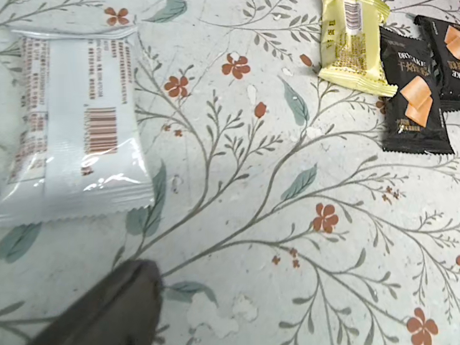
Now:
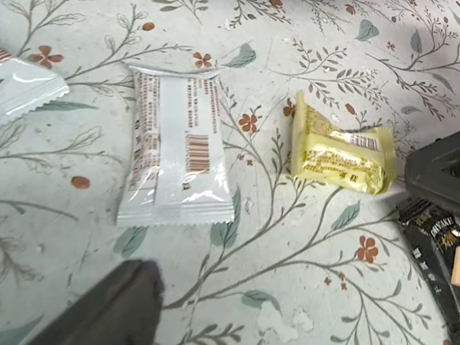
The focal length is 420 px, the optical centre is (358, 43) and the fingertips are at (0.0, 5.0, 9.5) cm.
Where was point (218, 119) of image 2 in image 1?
[131, 86]
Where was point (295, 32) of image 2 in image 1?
out of view
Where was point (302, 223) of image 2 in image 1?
[245, 197]
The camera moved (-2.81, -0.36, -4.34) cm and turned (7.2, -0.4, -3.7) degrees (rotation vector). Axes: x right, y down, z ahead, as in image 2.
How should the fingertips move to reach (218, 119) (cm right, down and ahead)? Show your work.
Same point in image 1: (131, 86)
Lens distortion: small
Corrected for the turn = (131, 86) rotated by (-7.2, 0.4, 3.7) degrees = (126, 125)
Shift in x = 126 − 218 = -92 px
Pixels from centre = 126 − 358 = -232 px
Depth = (focal length × move right − pixels from centre × move ahead) ÷ shift = (420 × (-2.81) − (-232) × (-4.34)) ÷ (-92) = (-1180.2 − 1006.88) ÷ (-92) = -2187.08 ÷ (-92) = 23.8 cm
Right of the camera ≈ -7.9 cm
Down from the camera ≈ 4.0 cm
From the fingertips = (right, down, depth) − fingertips = (-7.9, 4.0, 23.8) − (0.0, 5.0, 9.5) = (-7.9, -1.0, 14.3) cm
Between the fingers? no
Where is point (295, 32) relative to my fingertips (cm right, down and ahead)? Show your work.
Same point in image 1: out of view, so can't triangulate
Depth ≈ 33.2 cm
Right of the camera = (x − centre x) × depth ÷ focal length = (295 − 358) × 33.2 ÷ 420 = -5.0 cm
Down from the camera = (y − centre y) × depth ÷ focal length = (32 − 43) × 33.2 ÷ 420 = -0.9 cm
From the fingertips = (right, down, depth) − fingertips = (-5.0, -0.9, 33.2) − (0.0, 5.0, 9.5) = (-5.0, -5.9, 23.7) cm
Between the fingers? no
